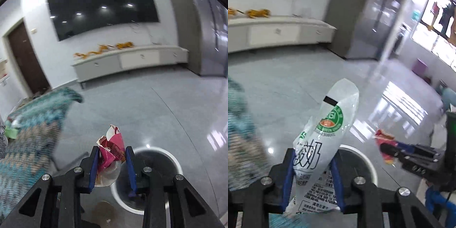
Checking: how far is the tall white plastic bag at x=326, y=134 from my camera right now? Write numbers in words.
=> Ten centimetres.
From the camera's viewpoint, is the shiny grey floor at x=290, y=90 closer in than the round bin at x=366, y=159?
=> No.
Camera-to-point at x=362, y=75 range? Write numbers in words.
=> One hundred eighty-five centimetres.
